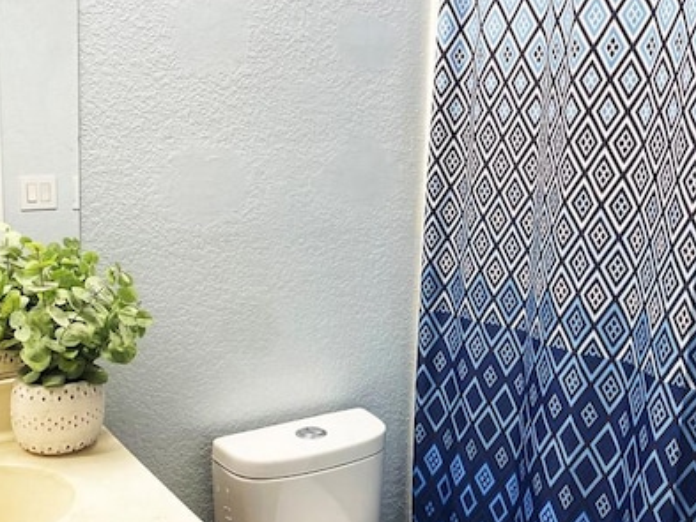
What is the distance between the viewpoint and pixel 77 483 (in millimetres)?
1387

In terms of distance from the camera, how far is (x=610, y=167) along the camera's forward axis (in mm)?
1586

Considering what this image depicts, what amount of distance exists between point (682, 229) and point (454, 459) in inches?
34.7

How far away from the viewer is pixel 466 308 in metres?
1.97

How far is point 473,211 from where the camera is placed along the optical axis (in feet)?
6.30

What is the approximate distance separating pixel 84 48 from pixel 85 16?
6 centimetres

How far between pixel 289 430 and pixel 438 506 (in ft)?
1.65

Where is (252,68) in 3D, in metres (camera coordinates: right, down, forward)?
(-0.20, -0.41, 1.75)

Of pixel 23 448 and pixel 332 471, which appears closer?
pixel 23 448

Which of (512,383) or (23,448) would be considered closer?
(23,448)

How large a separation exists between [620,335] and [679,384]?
0.16 m

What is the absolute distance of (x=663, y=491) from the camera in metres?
1.54

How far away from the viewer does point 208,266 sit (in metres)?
1.78

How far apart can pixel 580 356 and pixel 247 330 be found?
0.73 metres

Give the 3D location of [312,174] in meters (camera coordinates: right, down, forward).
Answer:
(-0.08, -0.20, 1.87)

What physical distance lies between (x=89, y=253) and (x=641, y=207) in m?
1.03

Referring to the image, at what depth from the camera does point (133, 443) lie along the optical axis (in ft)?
5.78

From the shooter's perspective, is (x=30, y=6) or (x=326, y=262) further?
(x=326, y=262)

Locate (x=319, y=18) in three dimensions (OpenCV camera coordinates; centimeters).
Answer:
(-6, -54, 181)

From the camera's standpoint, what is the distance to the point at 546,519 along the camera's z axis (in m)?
1.79

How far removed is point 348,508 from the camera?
1840 mm
